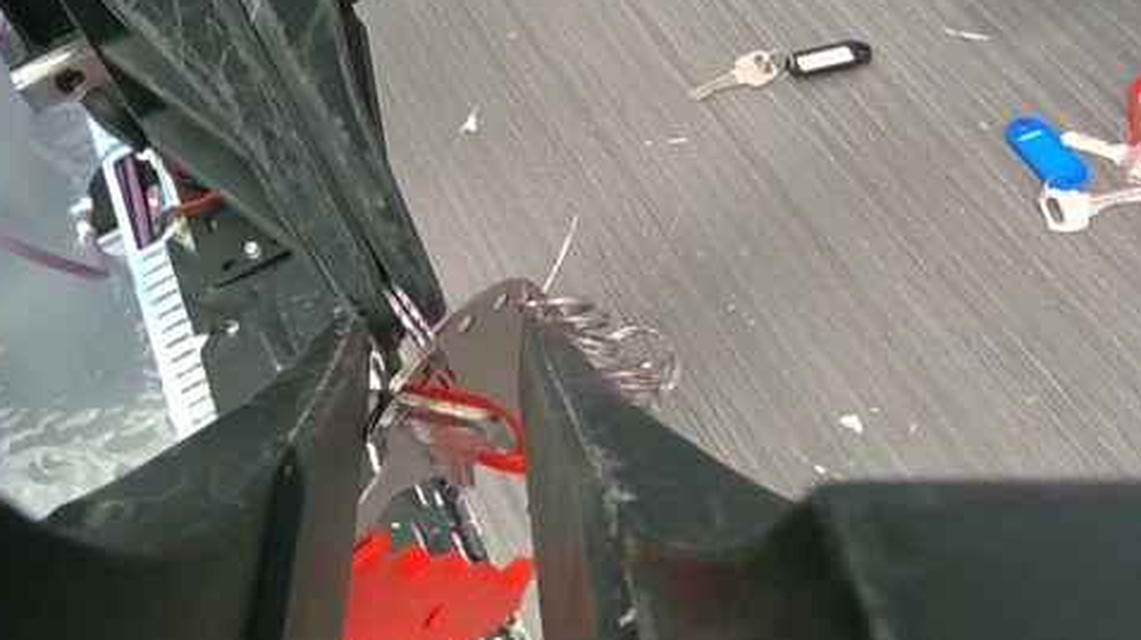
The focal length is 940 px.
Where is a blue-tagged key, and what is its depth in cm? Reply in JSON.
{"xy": [1053, 163], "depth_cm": 48.4}
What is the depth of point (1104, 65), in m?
0.504
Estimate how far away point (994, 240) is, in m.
0.478
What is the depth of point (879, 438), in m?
0.451
